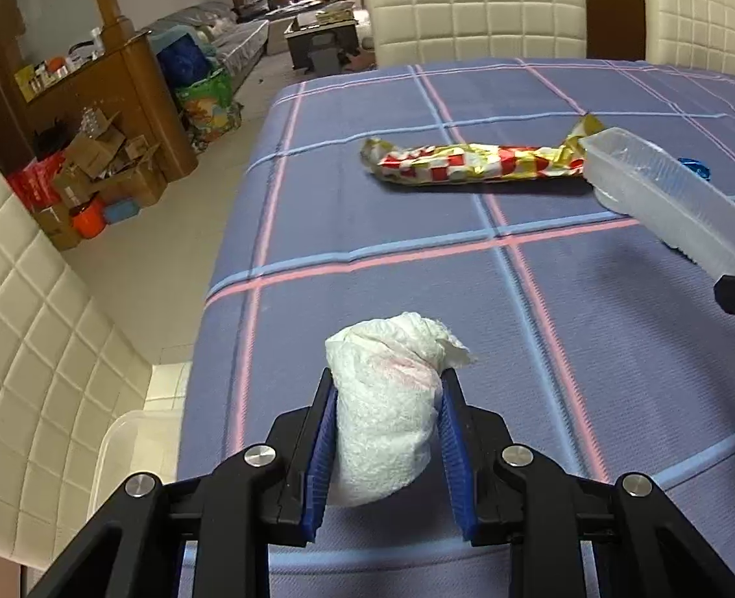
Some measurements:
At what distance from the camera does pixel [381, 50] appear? ~57.1 cm.
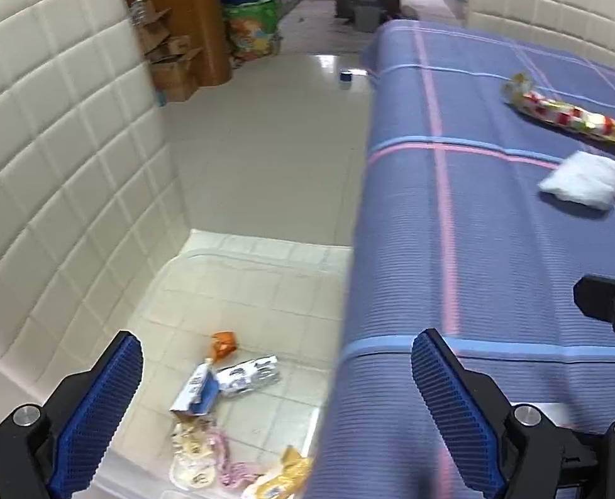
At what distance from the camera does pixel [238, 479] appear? ~36.1 cm.
